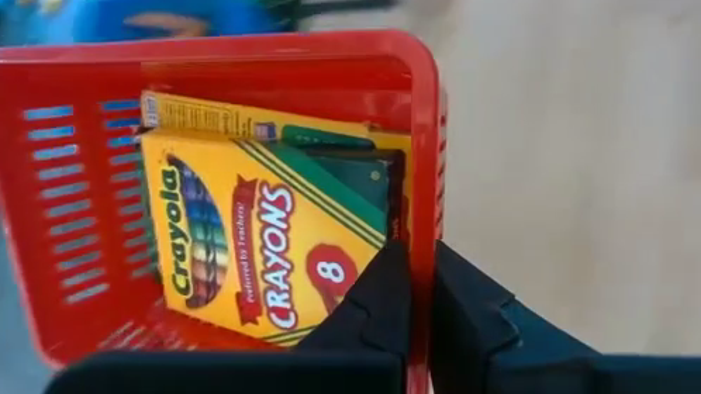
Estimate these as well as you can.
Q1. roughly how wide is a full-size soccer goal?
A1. about 7.3 metres

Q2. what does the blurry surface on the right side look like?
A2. a pale, wood-like surface

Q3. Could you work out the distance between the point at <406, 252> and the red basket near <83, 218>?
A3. The distance is about 14.4 cm.

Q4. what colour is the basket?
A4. red

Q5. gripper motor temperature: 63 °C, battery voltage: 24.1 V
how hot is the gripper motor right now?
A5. 63 °C

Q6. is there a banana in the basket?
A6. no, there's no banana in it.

